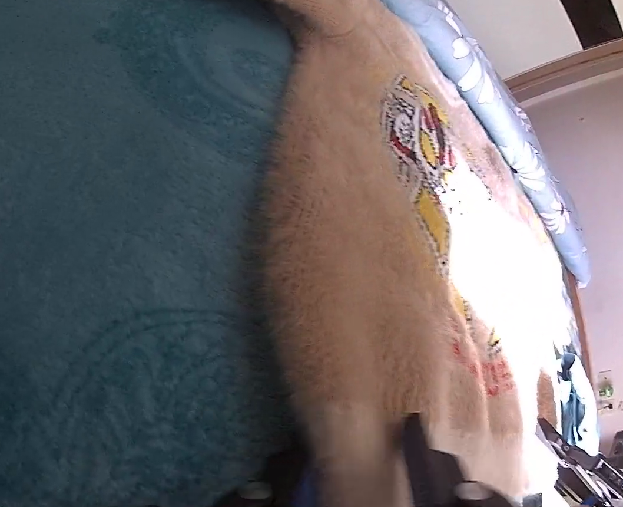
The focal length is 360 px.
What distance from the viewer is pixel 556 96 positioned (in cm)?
271.4

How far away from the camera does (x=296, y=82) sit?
142 millimetres

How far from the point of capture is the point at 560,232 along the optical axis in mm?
763

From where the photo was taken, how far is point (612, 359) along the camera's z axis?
1.45 meters

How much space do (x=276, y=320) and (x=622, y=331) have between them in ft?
7.51

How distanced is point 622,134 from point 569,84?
914mm

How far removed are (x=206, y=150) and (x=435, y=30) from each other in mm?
512

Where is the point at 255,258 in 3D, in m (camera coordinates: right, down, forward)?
(-0.016, 0.001, 0.105)

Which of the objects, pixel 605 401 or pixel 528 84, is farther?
pixel 528 84

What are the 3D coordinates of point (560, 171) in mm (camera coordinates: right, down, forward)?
(1933, -762, 2341)

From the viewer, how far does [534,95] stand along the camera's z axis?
2.88m

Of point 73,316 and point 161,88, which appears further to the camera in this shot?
point 161,88

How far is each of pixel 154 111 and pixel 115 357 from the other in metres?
0.07

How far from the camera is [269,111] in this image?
5.14 inches

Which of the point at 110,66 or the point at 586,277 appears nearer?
the point at 110,66

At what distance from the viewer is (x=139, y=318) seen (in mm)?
78

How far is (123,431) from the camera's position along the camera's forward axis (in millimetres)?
65
